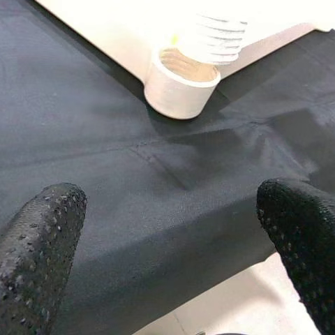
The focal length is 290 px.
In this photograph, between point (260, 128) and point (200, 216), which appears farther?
point (260, 128)

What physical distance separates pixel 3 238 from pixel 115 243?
0.087 meters

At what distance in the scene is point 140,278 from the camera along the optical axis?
14.1 cm

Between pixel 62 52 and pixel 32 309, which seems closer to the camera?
pixel 32 309

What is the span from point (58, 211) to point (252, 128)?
0.212 metres

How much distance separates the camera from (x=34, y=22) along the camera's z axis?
0.838 feet

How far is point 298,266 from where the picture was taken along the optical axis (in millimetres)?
79

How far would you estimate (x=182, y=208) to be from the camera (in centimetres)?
17.2

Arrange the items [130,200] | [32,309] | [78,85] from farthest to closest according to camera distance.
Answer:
[78,85] > [130,200] > [32,309]

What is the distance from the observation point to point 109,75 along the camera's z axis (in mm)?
236

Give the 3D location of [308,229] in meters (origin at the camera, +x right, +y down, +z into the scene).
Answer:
(0.038, 0.017, 0.077)

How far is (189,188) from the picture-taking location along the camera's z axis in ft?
0.603

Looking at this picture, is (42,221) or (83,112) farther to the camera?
(83,112)

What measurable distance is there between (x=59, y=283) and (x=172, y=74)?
0.157m

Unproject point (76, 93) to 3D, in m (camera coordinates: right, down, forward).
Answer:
(-0.070, -0.057, 0.212)

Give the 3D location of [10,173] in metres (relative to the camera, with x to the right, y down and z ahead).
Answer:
(-0.087, 0.003, 0.151)

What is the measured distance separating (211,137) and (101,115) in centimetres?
8.7

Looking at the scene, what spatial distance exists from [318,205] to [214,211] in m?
0.105

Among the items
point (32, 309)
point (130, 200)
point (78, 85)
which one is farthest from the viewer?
point (78, 85)

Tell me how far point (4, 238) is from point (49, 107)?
0.499ft

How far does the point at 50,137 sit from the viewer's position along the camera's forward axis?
6.99 inches

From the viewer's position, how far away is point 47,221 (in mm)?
70

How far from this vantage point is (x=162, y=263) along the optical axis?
0.148m
